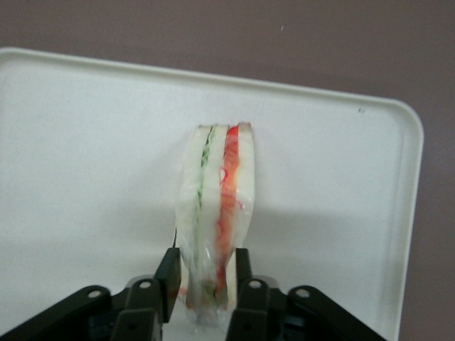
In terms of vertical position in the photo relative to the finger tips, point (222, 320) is further down.
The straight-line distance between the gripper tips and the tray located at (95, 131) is 5.9 in.
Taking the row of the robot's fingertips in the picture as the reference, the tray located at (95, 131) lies above it.
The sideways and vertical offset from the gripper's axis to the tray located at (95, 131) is 3.9 in left and 3.0 in up.
